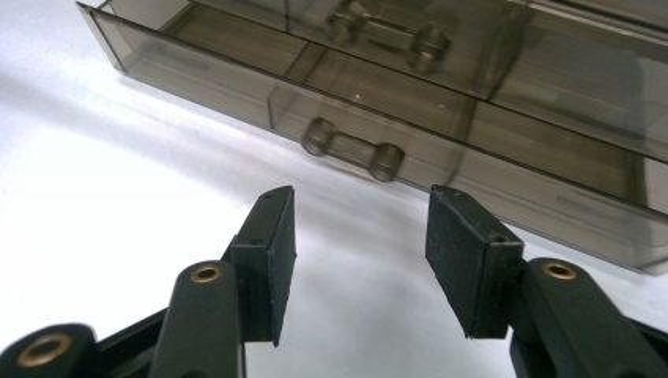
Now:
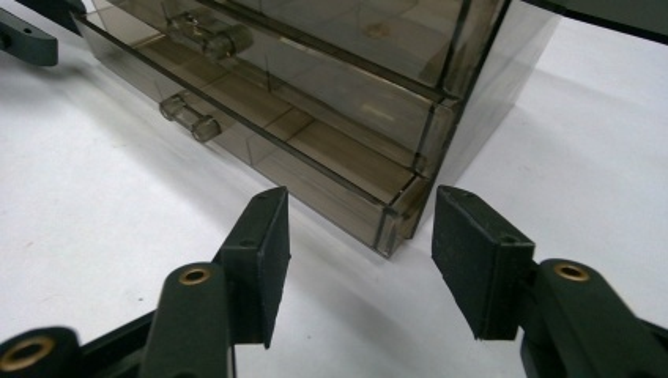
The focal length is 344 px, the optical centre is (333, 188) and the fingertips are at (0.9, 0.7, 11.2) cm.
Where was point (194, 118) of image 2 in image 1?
[363, 150]
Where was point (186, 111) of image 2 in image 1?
[343, 139]
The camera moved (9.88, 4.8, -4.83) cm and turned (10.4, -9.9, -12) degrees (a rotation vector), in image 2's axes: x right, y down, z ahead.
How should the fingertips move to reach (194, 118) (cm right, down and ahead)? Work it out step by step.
Match in image 1: (363, 150)
Lens distortion: small
Without the rotation = (363, 150) rotated by (-10.4, 9.9, 12) degrees = (425, 226)
Parallax in x = 425 - 194 = 231 px
Pixels from centre = 425 - 333 = 92 px
Depth = (focal length * move right - pixels from centre * move ahead) / parallax = (344 * 9.88 - 92 * (-4.83)) / 231 = (3398.72 - (-444.36)) / 231 = 3843.08 / 231 = 16.6 cm
Right of the camera = (x - centre x) * depth / focal length = (194 - 333) * 16.6 / 344 = -6.7 cm
Down from the camera = (y - centre y) * depth / focal length = (118 - 188) * 16.6 / 344 = -3.4 cm
Offset = (right, down, depth) - fingertips = (-6.7, -3.4, 16.6) - (0.9, 0.7, 11.2) = (-7.6, -4.1, 5.4) cm
Between the fingers? no
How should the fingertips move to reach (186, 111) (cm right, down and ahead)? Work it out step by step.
Match in image 1: (343, 139)
Lens distortion: small
Without the rotation = (343, 139) rotated by (-10.4, 9.9, 12) degrees = (406, 211)
Parallax in x = 406 - 186 = 220 px
Pixels from centre = 406 - 333 = 73 px
Depth = (focal length * move right - pixels from centre * move ahead) / parallax = (344 * 9.88 - 73 * (-4.83)) / 220 = (3398.72 - (-352.59)) / 220 = 3751.31 / 220 = 17.1 cm
Right of the camera = (x - centre x) * depth / focal length = (186 - 333) * 17.1 / 344 = -7.3 cm
Down from the camera = (y - centre y) * depth / focal length = (111 - 188) * 17.1 / 344 = -3.8 cm
Offset = (right, down, depth) - fingertips = (-7.3, -3.8, 17.1) - (0.9, 0.7, 11.2) = (-8.2, -4.5, 5.9) cm
Between the fingers? no
